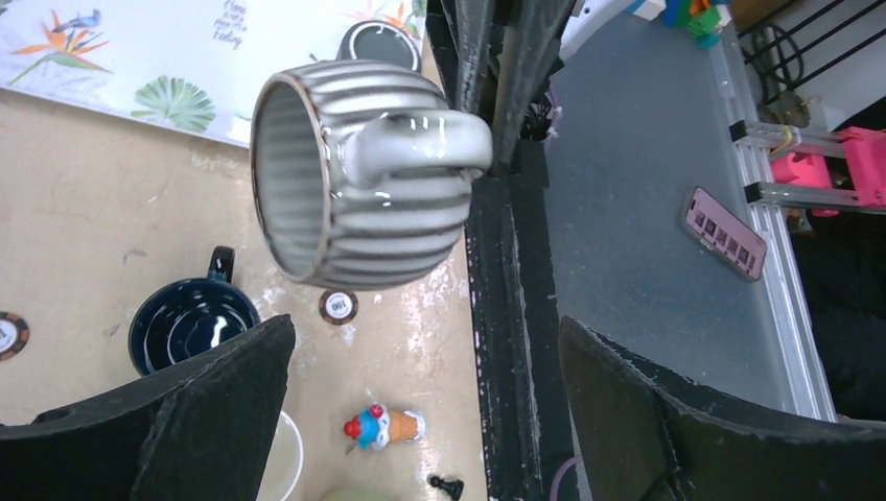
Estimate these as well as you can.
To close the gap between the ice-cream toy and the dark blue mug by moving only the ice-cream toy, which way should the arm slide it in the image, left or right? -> left
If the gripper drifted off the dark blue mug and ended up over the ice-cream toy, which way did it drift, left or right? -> right
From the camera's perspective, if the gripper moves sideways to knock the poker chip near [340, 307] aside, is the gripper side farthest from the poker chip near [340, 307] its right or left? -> right
